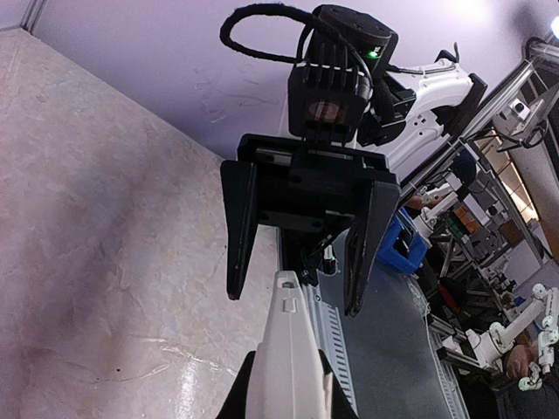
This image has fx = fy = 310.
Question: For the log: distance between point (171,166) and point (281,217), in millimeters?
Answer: approx 337 mm

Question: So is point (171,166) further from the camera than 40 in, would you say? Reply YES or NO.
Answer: NO

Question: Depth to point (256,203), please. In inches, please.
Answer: That's 7.6 in.

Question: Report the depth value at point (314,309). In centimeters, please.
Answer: It's 46.8 cm away.

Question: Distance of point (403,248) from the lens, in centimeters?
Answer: Approximately 82.0 cm.

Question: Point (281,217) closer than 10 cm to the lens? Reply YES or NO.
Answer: NO

